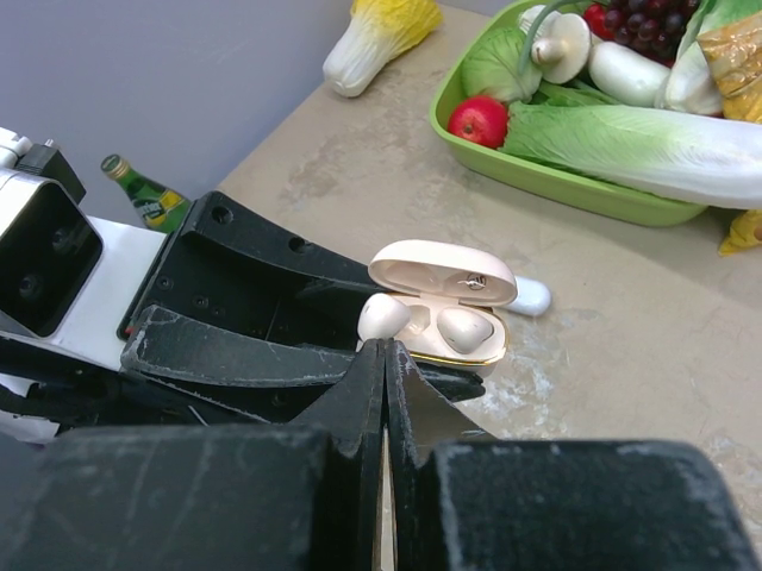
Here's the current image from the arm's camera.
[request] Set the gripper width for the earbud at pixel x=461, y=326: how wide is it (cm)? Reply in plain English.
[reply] Edge to edge, the earbud at pixel x=461, y=326 spans 1.7 centimeters.
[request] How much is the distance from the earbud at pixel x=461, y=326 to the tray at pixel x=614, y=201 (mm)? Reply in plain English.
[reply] From the earbud at pixel x=461, y=326 to the tray at pixel x=614, y=201 it is 410 millimeters.
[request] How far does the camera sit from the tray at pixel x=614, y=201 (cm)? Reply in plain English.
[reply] Along the camera's viewing axis, the tray at pixel x=614, y=201 is 49.2 centimeters out.
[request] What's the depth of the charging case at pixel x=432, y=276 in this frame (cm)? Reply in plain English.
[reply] Along the camera's viewing axis, the charging case at pixel x=432, y=276 is 16.6 centimeters out.
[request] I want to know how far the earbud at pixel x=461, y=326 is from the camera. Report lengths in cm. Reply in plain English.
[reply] The depth of the earbud at pixel x=461, y=326 is 15.9 centimeters.
